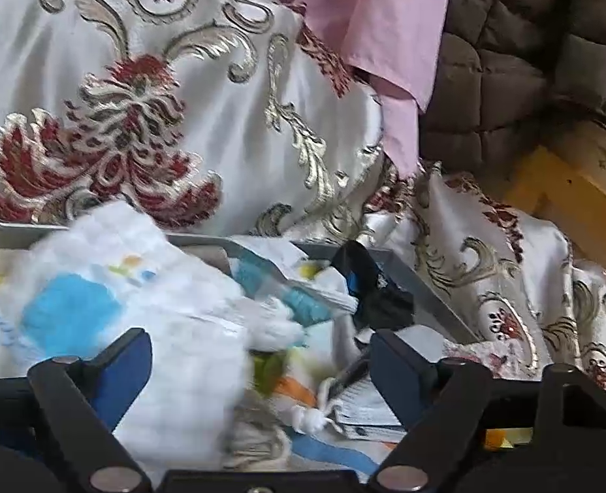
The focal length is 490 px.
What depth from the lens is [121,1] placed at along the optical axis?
0.283 metres

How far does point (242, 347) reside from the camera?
0.191m

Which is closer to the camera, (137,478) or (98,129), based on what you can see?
(137,478)

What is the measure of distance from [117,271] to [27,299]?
4.2 cm

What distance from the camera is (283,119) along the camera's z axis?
36.2 centimetres

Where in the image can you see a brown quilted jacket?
(549,52)

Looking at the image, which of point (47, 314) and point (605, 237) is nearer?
point (47, 314)

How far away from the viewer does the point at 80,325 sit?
170 mm

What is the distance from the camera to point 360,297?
33.3cm

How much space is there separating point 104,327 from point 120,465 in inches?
4.64

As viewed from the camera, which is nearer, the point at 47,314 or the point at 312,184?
the point at 47,314

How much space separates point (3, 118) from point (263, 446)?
21.2 cm

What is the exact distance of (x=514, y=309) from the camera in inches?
16.17

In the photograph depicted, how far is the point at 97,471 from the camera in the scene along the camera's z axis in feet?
0.198

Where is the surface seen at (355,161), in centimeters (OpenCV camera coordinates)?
(4.7, -7.4, 42.4)

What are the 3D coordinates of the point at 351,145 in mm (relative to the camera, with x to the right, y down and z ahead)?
(44, -89, 426)

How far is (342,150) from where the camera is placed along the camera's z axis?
415 millimetres

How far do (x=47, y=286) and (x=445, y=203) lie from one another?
0.427 metres
